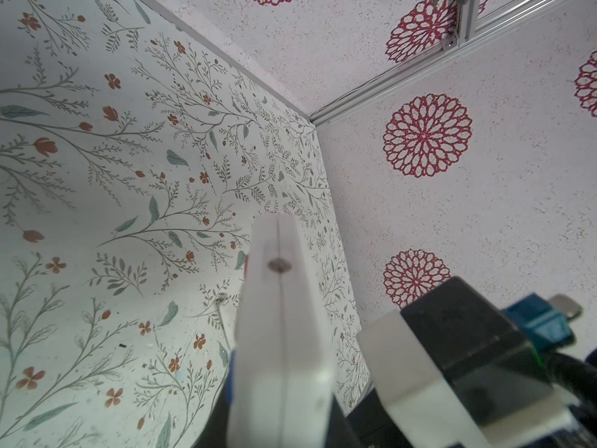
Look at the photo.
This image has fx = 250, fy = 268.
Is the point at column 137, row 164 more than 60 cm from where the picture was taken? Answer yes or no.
no

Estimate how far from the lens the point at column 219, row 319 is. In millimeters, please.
318 mm

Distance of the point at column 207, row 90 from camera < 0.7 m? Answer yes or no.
yes

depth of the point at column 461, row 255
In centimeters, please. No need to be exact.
68 cm

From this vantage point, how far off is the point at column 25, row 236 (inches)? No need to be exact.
7 in

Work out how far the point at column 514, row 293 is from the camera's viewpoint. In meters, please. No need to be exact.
0.64 m

